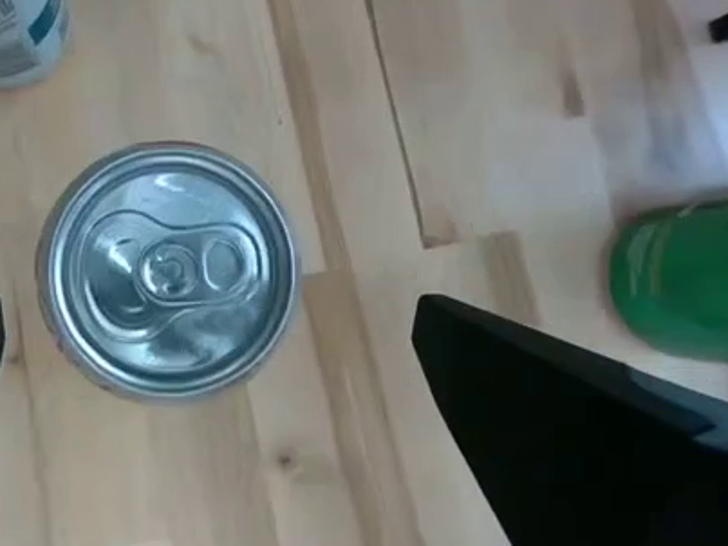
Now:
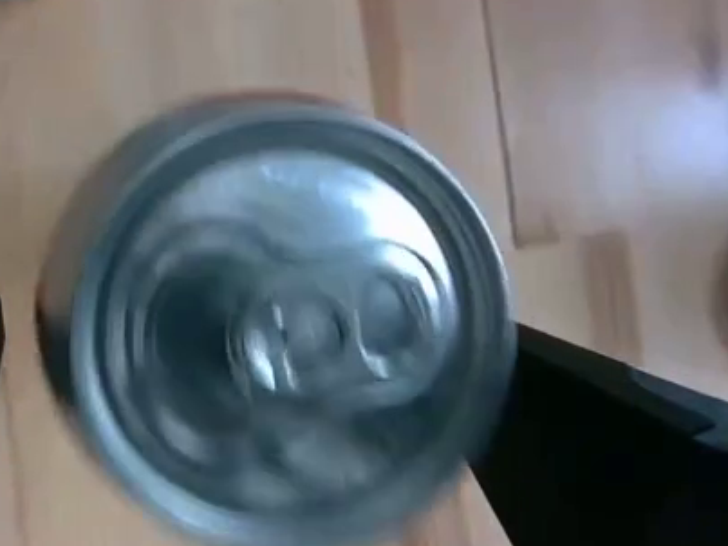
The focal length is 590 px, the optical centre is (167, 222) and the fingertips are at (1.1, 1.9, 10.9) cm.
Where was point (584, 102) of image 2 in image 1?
[471, 133]
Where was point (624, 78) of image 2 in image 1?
[501, 113]
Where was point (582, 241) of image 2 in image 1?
[481, 241]
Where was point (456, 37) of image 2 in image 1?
[360, 86]
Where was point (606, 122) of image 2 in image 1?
[491, 149]
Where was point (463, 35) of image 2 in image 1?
[366, 84]
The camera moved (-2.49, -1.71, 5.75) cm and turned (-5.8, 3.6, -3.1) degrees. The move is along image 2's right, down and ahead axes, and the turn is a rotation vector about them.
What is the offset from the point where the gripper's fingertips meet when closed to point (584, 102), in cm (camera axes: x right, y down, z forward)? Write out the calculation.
Same point in image 1: (471, 133)
Lens distortion: small
With the camera's turn undone = (471, 133) rotated by (5.8, -3.6, 3.1) degrees = (437, 90)
Disparity in x = 437 - 584 = -147 px
Pixels from centre = 437 - 167 = 270 px
Depth = (focal length * move right - pixels from centre * move ahead) / disparity = (590 * (-2.49) - 270 * 5.75) / (-147) = (-1469.1 - 1552.5) / (-147) = -3021.6 / (-147) = 20.6 cm
Right of the camera ~ 14.8 cm
Down from the camera ~ -4.2 cm
From the fingertips = (right, down, depth) - fingertips = (14.8, -4.2, 20.6) - (1.1, 1.9, 10.9) = (13.7, -6.1, 9.7) cm
Would closing now pinch that exact spot? no
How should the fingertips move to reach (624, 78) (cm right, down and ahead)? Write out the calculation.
Same point in image 1: (501, 113)
Lens distortion: small
With the camera's turn undone = (501, 113) rotated by (5.8, -3.6, 3.1) degrees = (467, 72)
Disparity in x = 467 - 624 = -157 px
Pixels from centre = 467 - 167 = 300 px
Depth = (focal length * move right - pixels from centre * move ahead) / disparity = (590 * (-2.49) - 300 * 5.75) / (-157) = (-1469.1 - 1725) / (-157) = -3194.1 / (-157) = 20.3 cm
Right of the camera ~ 16.0 cm
Down from the camera ~ -5.0 cm
From the fingertips = (right, down, depth) - fingertips = (16.0, -5.0, 20.3) - (1.1, 1.9, 10.9) = (14.9, -6.9, 9.4) cm
Would closing now pinch that exact spot? no
